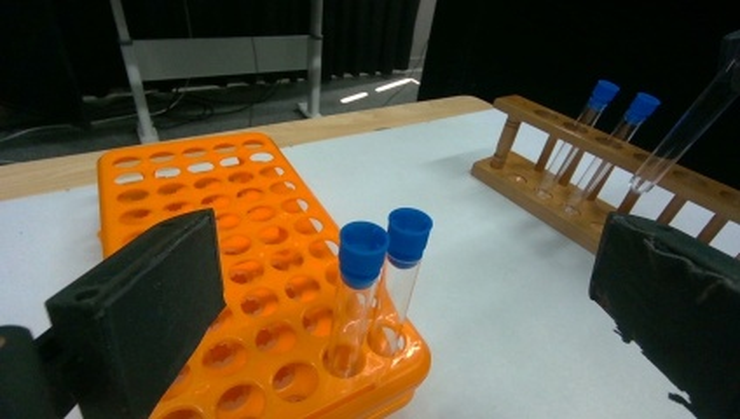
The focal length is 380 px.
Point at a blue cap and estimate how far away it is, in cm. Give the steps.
Location: (363, 236)
Edge pixels: (363, 222), (363, 288)
Size in pixels = 288 - 222 = 66 px
Physical size ≈ 2.3 cm
Depth = focal length · physical size / size in pixels = 380 · 2.3 / 66 = 13.2 cm
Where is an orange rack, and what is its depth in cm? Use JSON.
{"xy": [255, 374], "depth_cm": 15.6}
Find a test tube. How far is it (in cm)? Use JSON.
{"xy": [409, 222], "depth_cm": 14.3}
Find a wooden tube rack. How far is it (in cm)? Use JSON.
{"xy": [507, 171], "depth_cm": 39.4}
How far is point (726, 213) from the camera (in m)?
0.250
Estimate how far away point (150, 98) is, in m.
1.860
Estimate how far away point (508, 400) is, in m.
0.211
